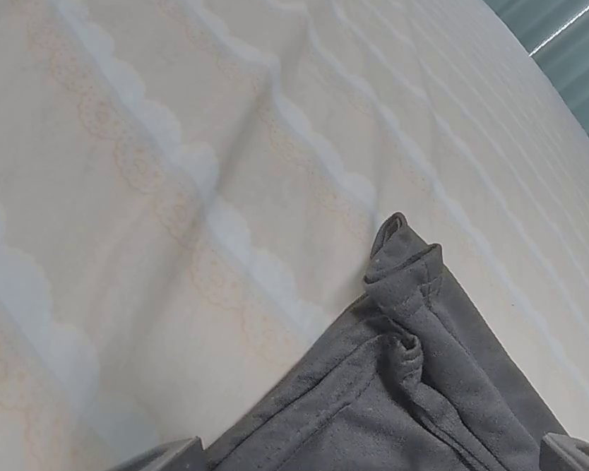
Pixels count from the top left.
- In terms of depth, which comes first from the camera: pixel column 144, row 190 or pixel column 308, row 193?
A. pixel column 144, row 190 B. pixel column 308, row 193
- A
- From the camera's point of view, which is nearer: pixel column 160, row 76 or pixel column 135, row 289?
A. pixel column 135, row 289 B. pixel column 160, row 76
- A
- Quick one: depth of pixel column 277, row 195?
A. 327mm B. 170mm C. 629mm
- B
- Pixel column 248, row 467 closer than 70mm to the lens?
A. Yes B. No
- B
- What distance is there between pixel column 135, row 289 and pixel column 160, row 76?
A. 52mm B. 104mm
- B
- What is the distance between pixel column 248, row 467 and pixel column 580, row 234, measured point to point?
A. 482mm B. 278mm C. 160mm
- A
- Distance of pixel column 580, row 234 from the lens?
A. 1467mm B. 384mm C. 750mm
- B
